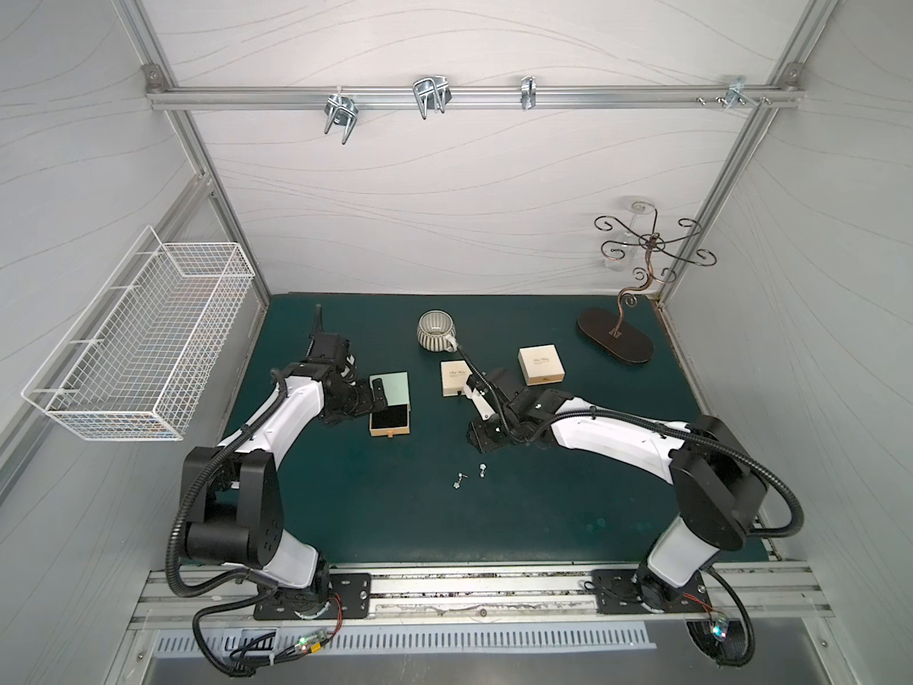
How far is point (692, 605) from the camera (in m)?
0.740
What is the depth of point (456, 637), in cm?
71.3
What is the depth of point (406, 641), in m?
0.708
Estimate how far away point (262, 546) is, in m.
0.441
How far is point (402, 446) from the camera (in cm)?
95.1
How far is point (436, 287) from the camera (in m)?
1.233
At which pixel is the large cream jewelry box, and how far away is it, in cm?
(540, 365), 104.7 cm
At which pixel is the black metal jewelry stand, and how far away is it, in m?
(604, 328), 1.136 m
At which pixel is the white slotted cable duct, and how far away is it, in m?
(495, 639), 0.714 m
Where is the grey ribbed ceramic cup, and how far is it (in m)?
(440, 335), 1.055 m
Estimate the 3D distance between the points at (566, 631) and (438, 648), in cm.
22.1
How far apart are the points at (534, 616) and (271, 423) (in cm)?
57.3
